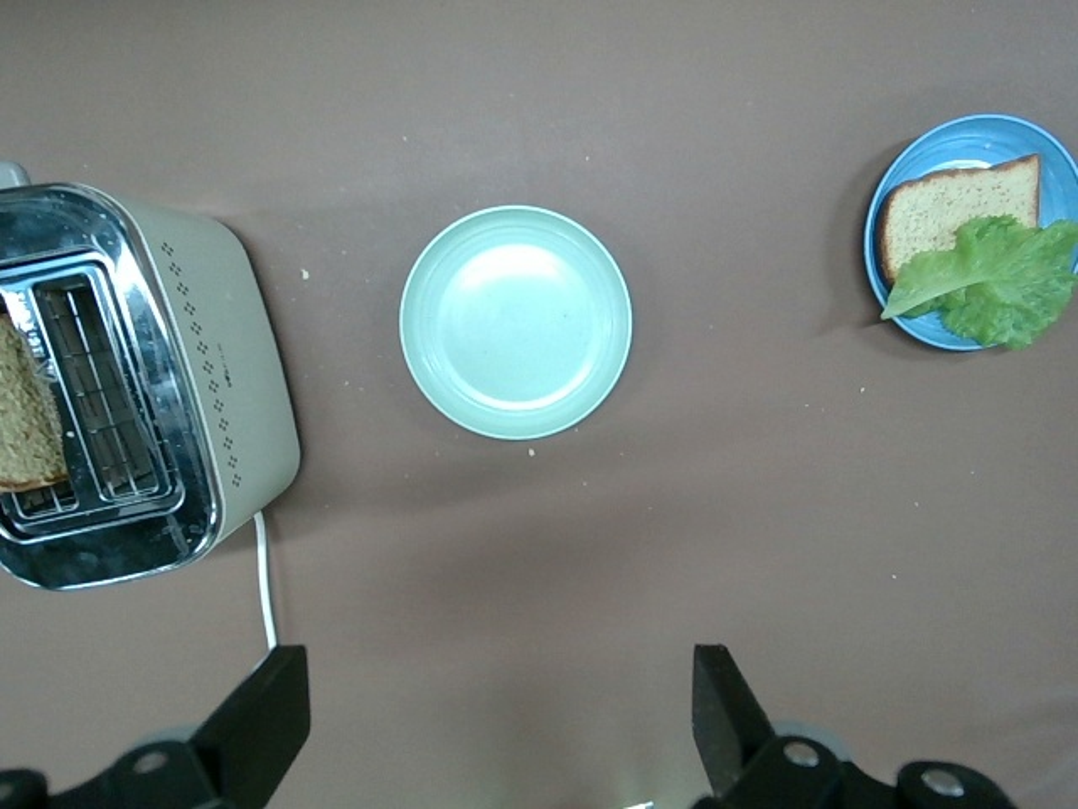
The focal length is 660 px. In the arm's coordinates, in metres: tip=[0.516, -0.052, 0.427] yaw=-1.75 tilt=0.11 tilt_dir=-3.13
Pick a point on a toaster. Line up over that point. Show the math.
Toaster: pixel (132, 299)
Going straight down, the gripper lands at: (522, 387)
Offset right in the image ≈ -0.231 m
Offset up in the image ≈ 0.087 m
Image right, in the arm's axes = (cos(yaw), sin(yaw)) = (cos(-1.75), sin(-1.75)) = (-0.178, -0.984)
Image up, in the arm's axes = (-sin(yaw), cos(yaw)) = (0.984, -0.178)
Move = offset right × image right + offset up × image up = -0.231 × (-0.178, -0.984) + 0.087 × (0.984, -0.178) = (0.127, 0.212) m
New position = tip + move = (0.516, -0.052) + (0.127, 0.212) = (0.643, 0.160) m
Distance to move = √(0.127² + 0.212²) = 0.247 m
Lined up before moving (within 0.02 m)? 0.247 ≥ 0.02, so no
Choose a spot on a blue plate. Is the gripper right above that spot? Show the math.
Blue plate: pixel (514, 304)
Going straight down, the gripper lands at: (522, 387)
Offset right in the image ≈ -0.005 m
Offset up in the image ≈ 0.073 m
Image right, in the arm's axes = (cos(yaw), sin(yaw)) = (cos(-1.75), sin(-1.75)) = (-0.178, -0.984)
Image up, in the arm's axes = (-sin(yaw), cos(yaw)) = (0.984, -0.178)
Move = offset right × image right + offset up × image up = -0.005 × (-0.178, -0.984) + 0.073 × (0.984, -0.178) = (0.073, -0.008) m
New position = tip + move = (0.516, -0.052) + (0.073, -0.008) = (0.589, -0.060) m
Distance to move = √(0.073² + (-0.008)²) = 0.073 m
Lined up (within 0.02 m)? 0.073 ≥ 0.02, so no
